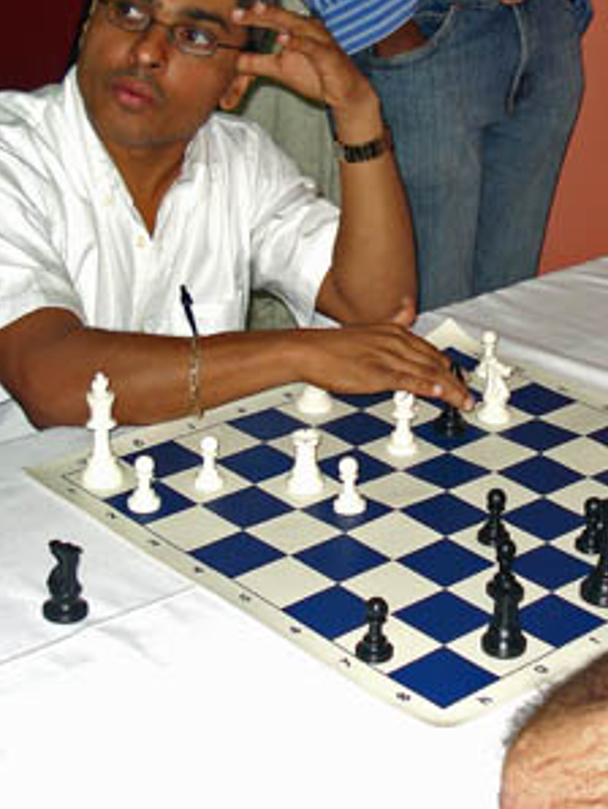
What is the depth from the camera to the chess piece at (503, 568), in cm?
157.2
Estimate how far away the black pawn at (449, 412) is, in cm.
198.7
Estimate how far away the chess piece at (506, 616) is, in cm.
148.5
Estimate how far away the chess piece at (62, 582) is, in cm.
149.5
